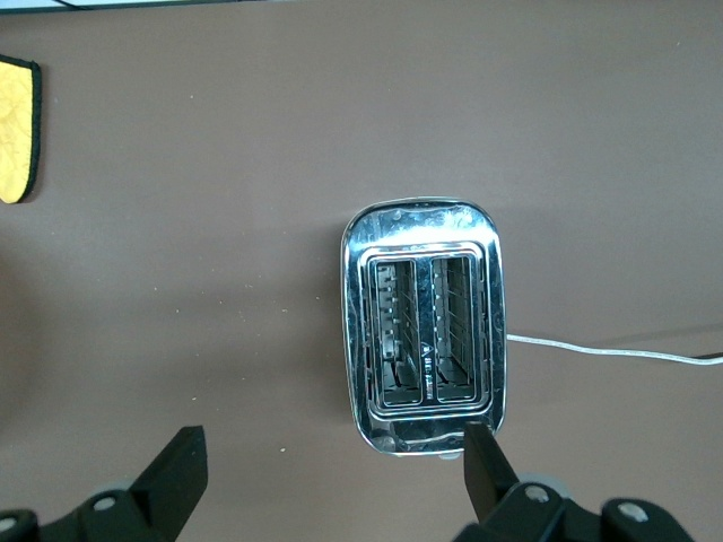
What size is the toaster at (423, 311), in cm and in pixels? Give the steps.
True size ~ 24.6 cm
Opposite edges: (417, 198), (432, 454)
Size in pixels = sqrt((432 - 417)**2 + (454 - 198)**2) = 256 px
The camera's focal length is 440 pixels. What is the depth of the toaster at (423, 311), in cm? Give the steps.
Distance from the camera = focal length * true size / size in pixels = 440 * 24.6 / 256 = 42.3 cm
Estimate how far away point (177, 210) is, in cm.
57.8
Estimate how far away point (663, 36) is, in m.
0.574
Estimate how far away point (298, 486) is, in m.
0.610
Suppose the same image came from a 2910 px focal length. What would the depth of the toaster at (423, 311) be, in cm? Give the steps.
Distance from the camera = focal length * true size / size in pixels = 2910 * 24.6 / 256 = 279.6 cm
